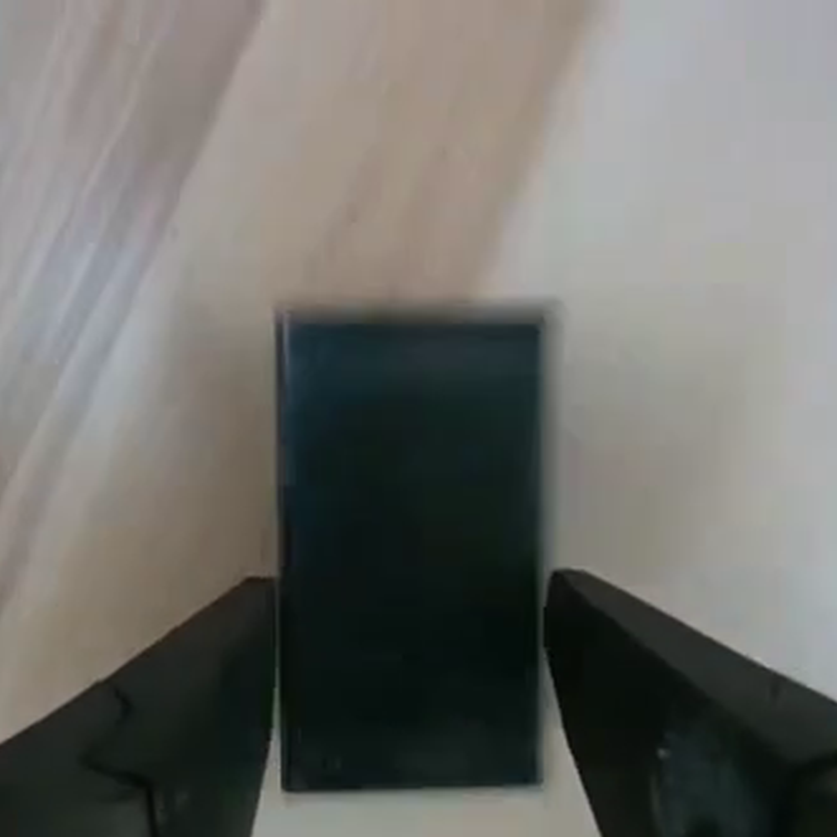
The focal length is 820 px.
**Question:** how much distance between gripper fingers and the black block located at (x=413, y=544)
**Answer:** Looks like 1.1 centimetres.

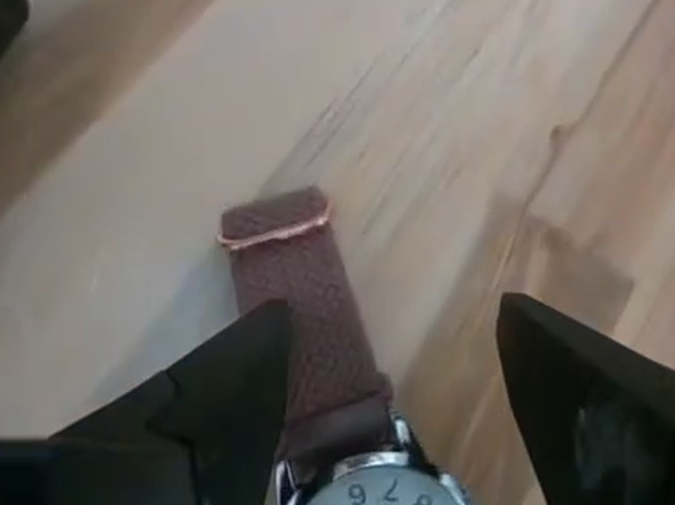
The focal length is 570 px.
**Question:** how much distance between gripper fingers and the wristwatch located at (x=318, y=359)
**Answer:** Looks like 1.8 centimetres.

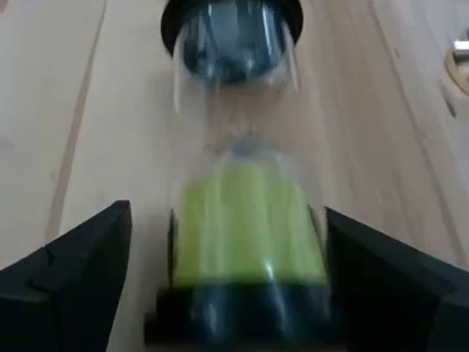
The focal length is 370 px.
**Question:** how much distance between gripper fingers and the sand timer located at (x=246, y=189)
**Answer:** Looks like 2.6 centimetres.

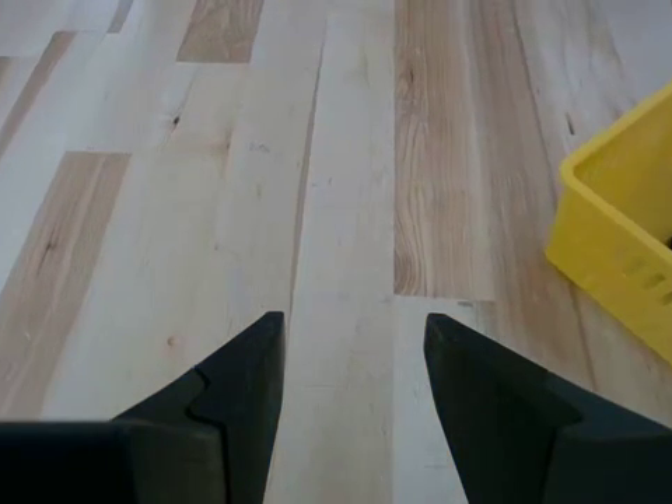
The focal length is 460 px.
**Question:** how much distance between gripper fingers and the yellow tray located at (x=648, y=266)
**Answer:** Looks like 10.9 centimetres.

